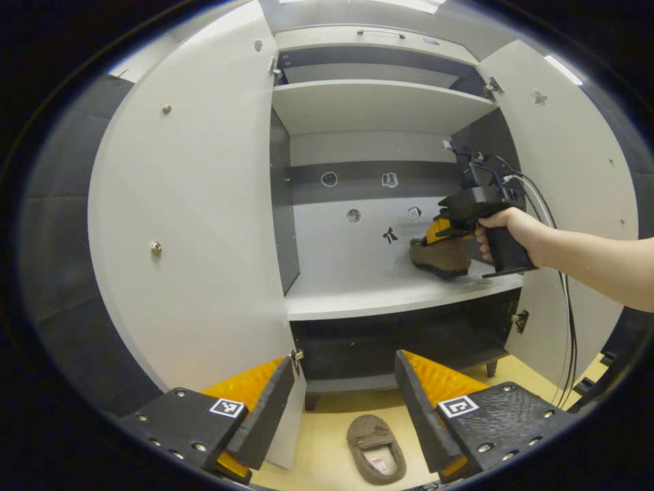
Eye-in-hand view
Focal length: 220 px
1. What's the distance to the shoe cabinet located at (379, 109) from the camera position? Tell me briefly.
Depth: 41.7 cm.
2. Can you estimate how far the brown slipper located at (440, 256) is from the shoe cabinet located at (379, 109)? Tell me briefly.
That's roughly 41.2 cm.
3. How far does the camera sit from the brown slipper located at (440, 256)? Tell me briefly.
40.1 cm.
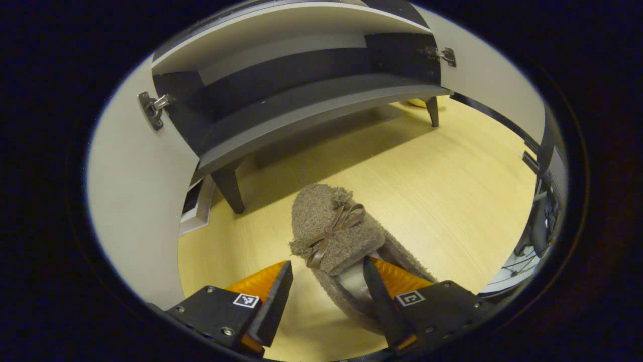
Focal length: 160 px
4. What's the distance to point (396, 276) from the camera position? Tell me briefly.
Depth: 8.2 cm.
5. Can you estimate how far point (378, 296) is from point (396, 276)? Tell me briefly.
That's roughly 2.0 cm.
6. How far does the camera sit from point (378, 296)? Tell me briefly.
7.3 cm.
